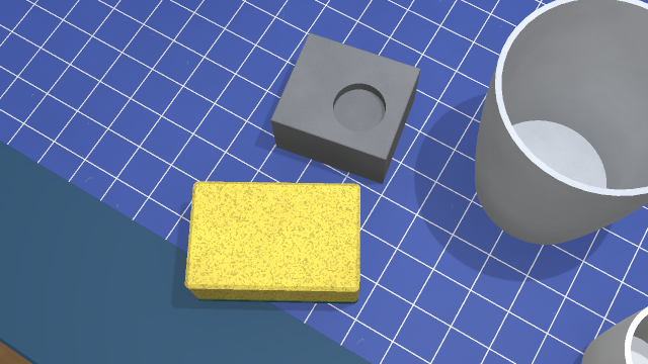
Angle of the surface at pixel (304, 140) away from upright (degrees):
0
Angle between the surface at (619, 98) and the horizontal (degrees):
84
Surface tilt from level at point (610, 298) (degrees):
0
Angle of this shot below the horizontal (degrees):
71
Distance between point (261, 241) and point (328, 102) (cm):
9
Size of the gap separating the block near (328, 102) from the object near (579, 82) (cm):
4
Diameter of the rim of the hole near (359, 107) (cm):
3
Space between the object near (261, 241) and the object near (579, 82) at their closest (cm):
6
